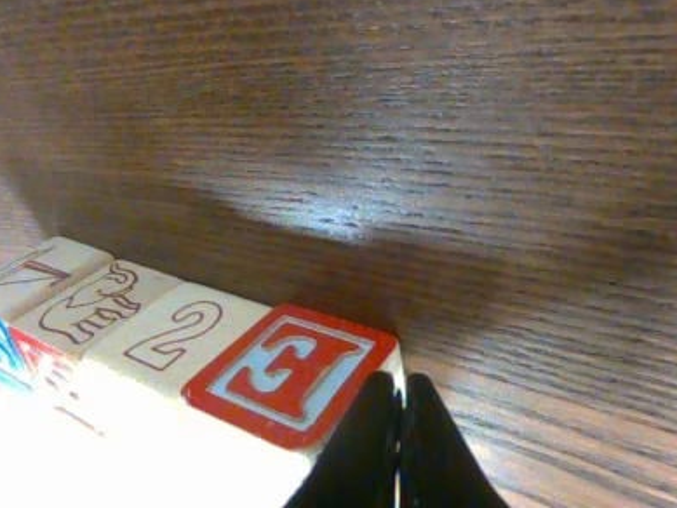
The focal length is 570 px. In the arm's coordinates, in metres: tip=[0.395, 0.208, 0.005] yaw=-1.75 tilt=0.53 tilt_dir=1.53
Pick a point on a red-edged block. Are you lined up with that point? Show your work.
Red-edged block: at (279, 385)
Where the gripper would land: (428, 354)
Error right in the picture ≈ -0.019 m
Error up in the picture ≈ 0.000 m
Picture right, in the arm's axes = (cos(yaw), sin(yaw)) = (cos(-1.75), sin(-1.75)) = (-0.178, -0.984)
Picture up, in the arm's axes = (-sin(yaw), cos(yaw)) = (0.984, -0.178)
Move = error right * picture right + error up * picture up = -0.019 * (-0.178, -0.984) + 0.000 * (0.984, -0.178) = (0.003, 0.019) m
Target = tip + move = (0.395, 0.208) + (0.003, 0.019) = (0.398, 0.227) m
Length of the move = sqrt(0.003^2 + 0.019^2) = 0.019 m
Lined up (within 0.02 m)? 0.019 < 0.02, so yes
